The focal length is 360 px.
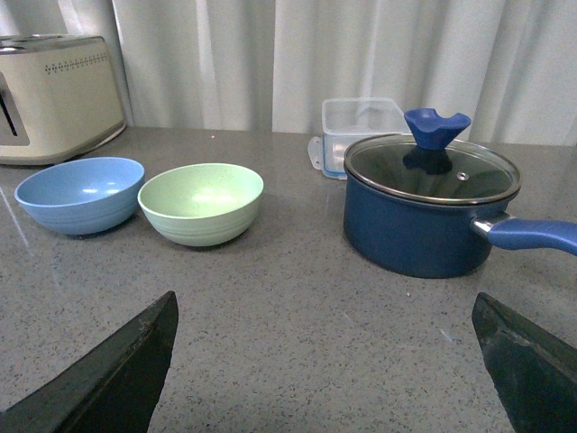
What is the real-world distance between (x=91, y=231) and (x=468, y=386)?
38.6 cm

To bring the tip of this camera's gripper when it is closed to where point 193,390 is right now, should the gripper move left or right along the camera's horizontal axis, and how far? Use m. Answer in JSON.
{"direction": "left", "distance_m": 0.074}

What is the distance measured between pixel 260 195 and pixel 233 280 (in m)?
0.09

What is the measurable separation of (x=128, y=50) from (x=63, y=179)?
37.6 cm

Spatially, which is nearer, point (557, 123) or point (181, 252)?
point (181, 252)

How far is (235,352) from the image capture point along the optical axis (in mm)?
273

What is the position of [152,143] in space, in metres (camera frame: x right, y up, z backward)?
(-0.263, 0.149, -0.692)

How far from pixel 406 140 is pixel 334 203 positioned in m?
0.12

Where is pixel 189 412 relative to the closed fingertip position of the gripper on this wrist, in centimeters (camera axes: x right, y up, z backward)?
(-7.3, -10.3, -13.3)

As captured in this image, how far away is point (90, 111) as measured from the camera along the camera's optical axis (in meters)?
0.64

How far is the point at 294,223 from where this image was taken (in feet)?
1.42

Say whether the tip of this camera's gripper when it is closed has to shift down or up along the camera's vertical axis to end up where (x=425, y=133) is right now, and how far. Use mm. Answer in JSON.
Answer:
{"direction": "up", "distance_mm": 104}

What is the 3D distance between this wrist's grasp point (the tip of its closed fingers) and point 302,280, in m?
0.25

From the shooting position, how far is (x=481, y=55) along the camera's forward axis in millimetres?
618

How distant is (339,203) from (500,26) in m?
0.45

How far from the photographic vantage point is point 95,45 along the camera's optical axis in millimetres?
649

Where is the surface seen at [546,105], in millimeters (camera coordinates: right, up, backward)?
(479, 213, -660)

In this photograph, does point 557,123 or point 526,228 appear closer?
point 526,228

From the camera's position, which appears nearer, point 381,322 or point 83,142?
point 381,322

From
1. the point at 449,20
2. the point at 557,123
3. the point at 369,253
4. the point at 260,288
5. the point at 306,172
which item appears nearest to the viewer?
the point at 260,288

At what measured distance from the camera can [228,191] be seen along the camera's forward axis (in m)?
0.45

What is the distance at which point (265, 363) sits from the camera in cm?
26.4

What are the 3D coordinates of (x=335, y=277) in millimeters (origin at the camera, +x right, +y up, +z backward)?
(45, -55, -347)

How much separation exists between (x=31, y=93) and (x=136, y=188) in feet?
0.92

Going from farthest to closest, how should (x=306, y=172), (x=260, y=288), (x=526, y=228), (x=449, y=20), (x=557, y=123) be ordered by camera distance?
(x=557, y=123) → (x=449, y=20) → (x=306, y=172) → (x=260, y=288) → (x=526, y=228)

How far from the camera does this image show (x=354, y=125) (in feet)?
2.36

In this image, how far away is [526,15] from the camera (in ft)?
1.96
